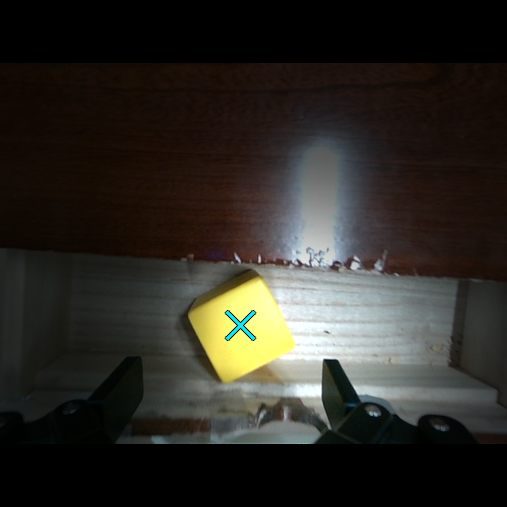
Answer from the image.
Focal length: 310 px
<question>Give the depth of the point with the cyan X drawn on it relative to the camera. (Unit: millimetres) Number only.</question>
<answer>181</answer>
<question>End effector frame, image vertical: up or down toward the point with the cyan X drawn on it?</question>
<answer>up</answer>
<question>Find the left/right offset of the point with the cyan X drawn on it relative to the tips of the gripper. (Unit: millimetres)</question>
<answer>2 right</answer>
